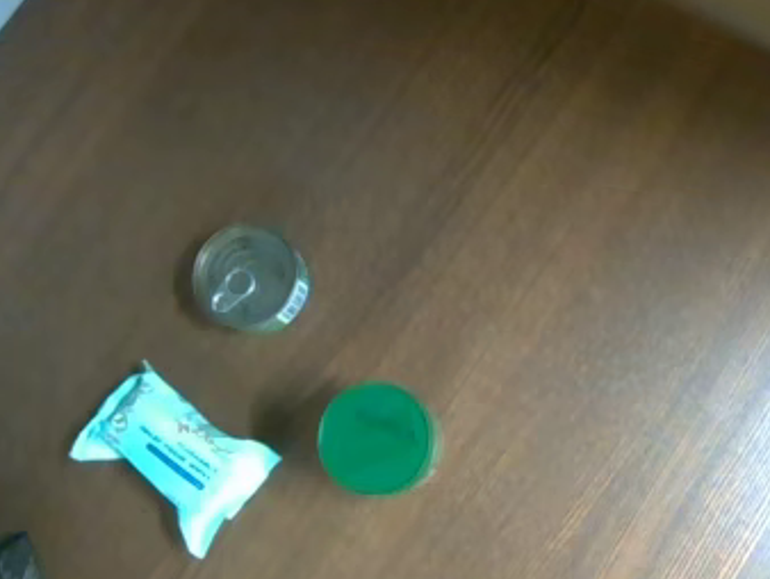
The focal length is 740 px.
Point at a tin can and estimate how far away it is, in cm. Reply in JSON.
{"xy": [249, 276], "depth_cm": 51.3}
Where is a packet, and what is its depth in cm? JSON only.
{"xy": [203, 466], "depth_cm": 48.3}
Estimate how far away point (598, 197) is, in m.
0.53
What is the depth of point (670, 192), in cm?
52.2
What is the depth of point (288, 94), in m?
0.58
